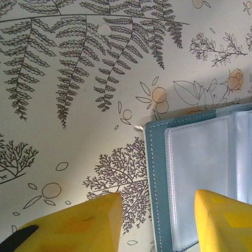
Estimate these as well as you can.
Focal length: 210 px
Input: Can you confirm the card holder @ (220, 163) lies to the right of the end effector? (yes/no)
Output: Yes
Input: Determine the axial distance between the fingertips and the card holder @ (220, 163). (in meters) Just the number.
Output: 0.059
